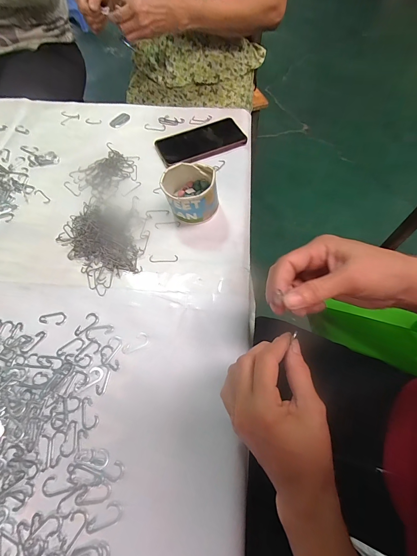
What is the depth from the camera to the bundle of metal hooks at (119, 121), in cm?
59.7
